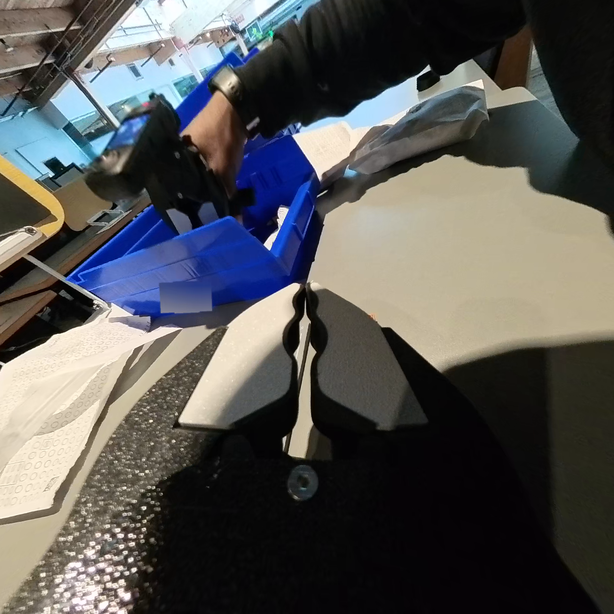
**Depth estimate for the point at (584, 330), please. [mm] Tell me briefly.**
The point at (584, 330) sits about 143 millimetres away.

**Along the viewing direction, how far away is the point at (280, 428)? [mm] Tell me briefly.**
Maybe 72 millimetres.

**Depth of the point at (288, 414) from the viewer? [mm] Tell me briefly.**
About 73 millimetres from the camera.

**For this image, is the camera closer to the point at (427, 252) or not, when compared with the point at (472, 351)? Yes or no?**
No.

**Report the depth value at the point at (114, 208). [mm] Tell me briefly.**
It's about 2155 millimetres away.

